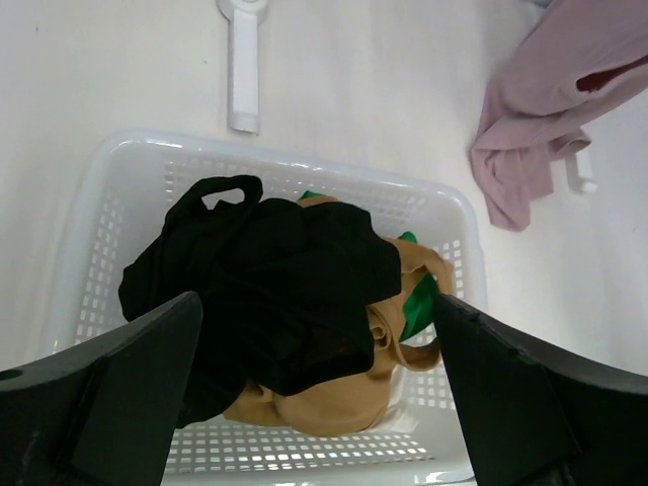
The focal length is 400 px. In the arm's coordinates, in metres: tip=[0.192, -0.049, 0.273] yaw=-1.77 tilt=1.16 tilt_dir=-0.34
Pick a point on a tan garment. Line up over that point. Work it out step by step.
Tan garment: pixel (349, 404)
Spot straight below the gripper: (263, 323)
Error right in the image: about 0.083 m
Error up in the image: about -0.060 m
Image right, in the arm's axes = (cos(yaw), sin(yaw)) = (cos(-1.77), sin(-1.77)) = (-0.198, -0.980)
Image up, in the arm's axes = (-sin(yaw), cos(yaw)) = (0.980, -0.198)
Move = error right * image right + error up * image up = 0.083 * (-0.198, -0.980) + (-0.060) * (0.980, -0.198) = (-0.075, -0.069) m
Goal = tip + move = (0.192, -0.049) + (-0.075, -0.069) = (0.117, -0.118) m
Distance to move = sqrt((-0.075)^2 + (-0.069)^2) = 0.102 m
Lined up before moving (within 0.02 m)? 0.102 >= 0.02, so no
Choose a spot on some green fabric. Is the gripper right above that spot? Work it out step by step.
Green fabric: pixel (419, 306)
Spot straight below the gripper: (263, 323)
Error right in the image: about 0.159 m
Error up in the image: about 0.026 m
Image right, in the arm's axes = (cos(yaw), sin(yaw)) = (cos(-1.77), sin(-1.77)) = (-0.198, -0.980)
Image up, in the arm's axes = (-sin(yaw), cos(yaw)) = (0.980, -0.198)
Move = error right * image right + error up * image up = 0.159 * (-0.198, -0.980) + 0.026 * (0.980, -0.198) = (-0.006, -0.161) m
Goal = tip + move = (0.192, -0.049) + (-0.006, -0.161) = (0.186, -0.210) m
Distance to move = sqrt((-0.006)^2 + (-0.161)^2) = 0.161 m
Lined up (within 0.02 m)? 0.161 >= 0.02, so no
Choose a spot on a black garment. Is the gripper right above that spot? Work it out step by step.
Black garment: pixel (285, 273)
Spot straight below the gripper: (263, 323)
Error right in the image: about 0.011 m
Error up in the image: about 0.032 m
Image right, in the arm's axes = (cos(yaw), sin(yaw)) = (cos(-1.77), sin(-1.77)) = (-0.198, -0.980)
Image up, in the arm's axes = (-sin(yaw), cos(yaw)) = (0.980, -0.198)
Move = error right * image right + error up * image up = 0.011 * (-0.198, -0.980) + 0.032 * (0.980, -0.198) = (0.029, -0.017) m
Goal = tip + move = (0.192, -0.049) + (0.029, -0.017) = (0.221, -0.066) m
Distance to move = sqrt(0.029^2 + (-0.017)^2) = 0.034 m
Lined up (within 0.02 m)? 0.034 >= 0.02, so no
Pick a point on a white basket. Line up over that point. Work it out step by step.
White basket: pixel (140, 171)
Spot straight below the gripper: (263, 323)
Error right in the image: about -0.098 m
Error up in the image: about 0.124 m
Image right, in the arm's axes = (cos(yaw), sin(yaw)) = (cos(-1.77), sin(-1.77)) = (-0.198, -0.980)
Image up, in the arm's axes = (-sin(yaw), cos(yaw)) = (0.980, -0.198)
Move = error right * image right + error up * image up = -0.098 * (-0.198, -0.980) + 0.124 * (0.980, -0.198) = (0.141, 0.071) m
Goal = tip + move = (0.192, -0.049) + (0.141, 0.071) = (0.333, 0.022) m
Distance to move = sqrt(0.141^2 + 0.071^2) = 0.158 m
Lined up before moving (within 0.02 m)? 0.158 >= 0.02, so no
